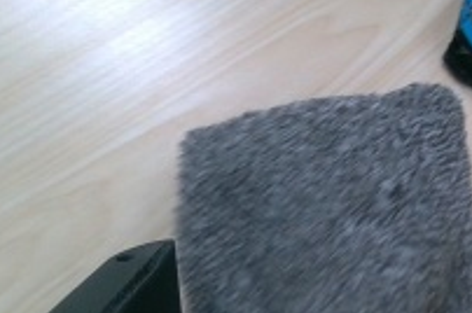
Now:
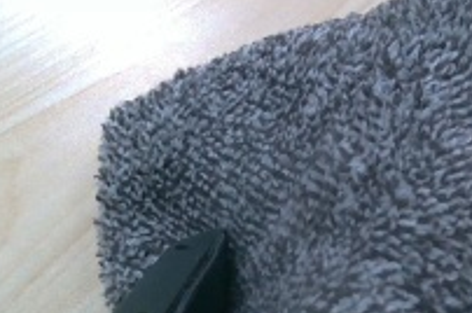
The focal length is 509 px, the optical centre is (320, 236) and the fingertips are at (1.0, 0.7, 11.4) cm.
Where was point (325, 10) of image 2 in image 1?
[336, 69]
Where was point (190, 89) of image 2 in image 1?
[255, 125]
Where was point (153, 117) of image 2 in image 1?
[227, 140]
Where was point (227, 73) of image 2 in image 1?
[284, 117]
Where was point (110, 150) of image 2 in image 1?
[192, 159]
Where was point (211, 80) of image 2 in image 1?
[272, 120]
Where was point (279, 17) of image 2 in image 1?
[300, 74]
